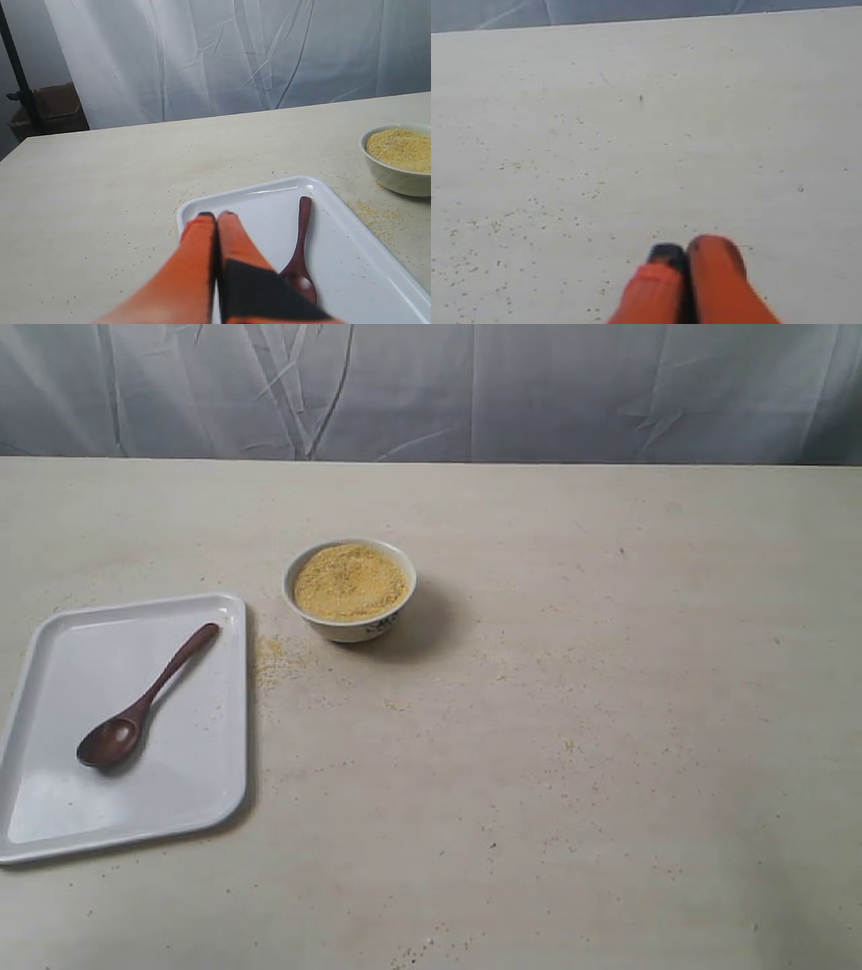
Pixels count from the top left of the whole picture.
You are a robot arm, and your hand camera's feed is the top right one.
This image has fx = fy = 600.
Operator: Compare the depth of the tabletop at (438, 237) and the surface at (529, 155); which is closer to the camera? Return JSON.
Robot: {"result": "tabletop at (438, 237)"}
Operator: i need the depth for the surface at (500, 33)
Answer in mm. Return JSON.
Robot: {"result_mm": 689}
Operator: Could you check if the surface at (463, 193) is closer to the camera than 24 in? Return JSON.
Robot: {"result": true}
